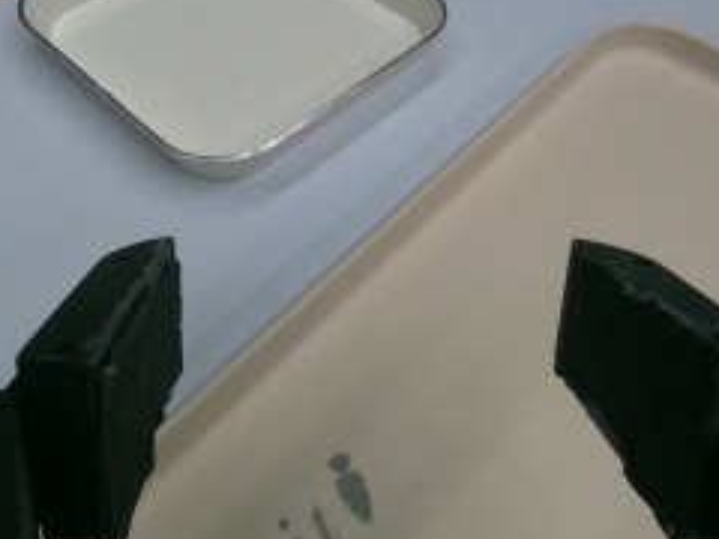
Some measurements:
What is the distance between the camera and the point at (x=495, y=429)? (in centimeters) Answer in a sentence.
The estimated depth of the point at (x=495, y=429) from the camera is 20.7 centimeters.
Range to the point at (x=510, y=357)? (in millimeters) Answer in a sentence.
In this image, the depth of the point at (x=510, y=357) is roughly 221 millimeters.
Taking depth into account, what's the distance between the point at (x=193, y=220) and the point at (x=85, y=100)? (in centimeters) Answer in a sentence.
The distance from the point at (x=193, y=220) to the point at (x=85, y=100) is 8.2 centimeters.
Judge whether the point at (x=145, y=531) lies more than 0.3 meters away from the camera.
nope
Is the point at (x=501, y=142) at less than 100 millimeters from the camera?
nope
